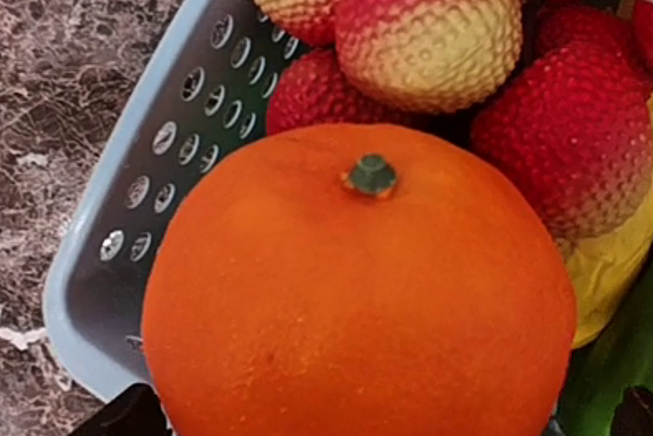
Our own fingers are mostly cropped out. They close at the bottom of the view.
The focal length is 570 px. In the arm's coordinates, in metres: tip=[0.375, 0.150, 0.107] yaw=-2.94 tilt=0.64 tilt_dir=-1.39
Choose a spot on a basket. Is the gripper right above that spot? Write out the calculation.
Basket: pixel (198, 101)
Going straight down, the gripper lands at: (389, 425)
Offset right in the image ~ -0.047 m
Offset up in the image ~ 0.068 m
Image right, in the arm's axes = (cos(yaw), sin(yaw)) = (cos(-2.94), sin(-2.94)) = (-0.980, -0.200)
Image up, in the arm's axes = (-sin(yaw), cos(yaw)) = (0.200, -0.980)
Move = offset right * image right + offset up * image up = -0.047 * (-0.980, -0.200) + 0.068 * (0.200, -0.980) = (0.060, -0.057) m
Target = tip + move = (0.375, 0.150) + (0.060, -0.057) = (0.435, 0.093) m
Distance to move = sqrt(0.060**2 + (-0.057)**2) = 0.083 m
Lined up (within 0.02 m)? 0.083 >= 0.02, so no
